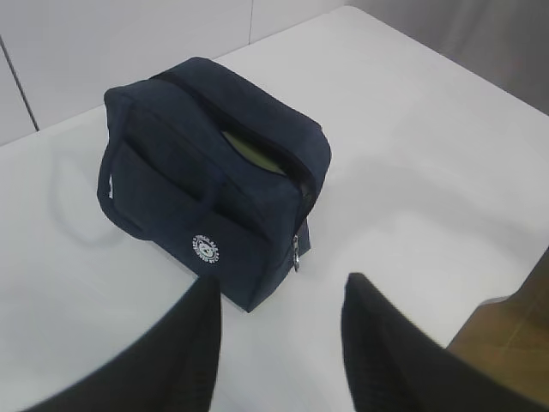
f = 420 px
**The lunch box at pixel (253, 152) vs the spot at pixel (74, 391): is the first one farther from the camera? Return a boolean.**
true

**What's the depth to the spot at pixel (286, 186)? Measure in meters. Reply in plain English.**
From the lens, the spot at pixel (286, 186) is about 0.367 m away.

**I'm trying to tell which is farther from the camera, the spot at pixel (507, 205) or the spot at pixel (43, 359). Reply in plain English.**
Of the spot at pixel (507, 205) and the spot at pixel (43, 359), the more distant from the viewpoint is the spot at pixel (507, 205).

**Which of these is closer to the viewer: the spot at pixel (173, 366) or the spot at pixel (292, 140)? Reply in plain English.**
Between the spot at pixel (173, 366) and the spot at pixel (292, 140), the one that comes first in depth is the spot at pixel (173, 366).

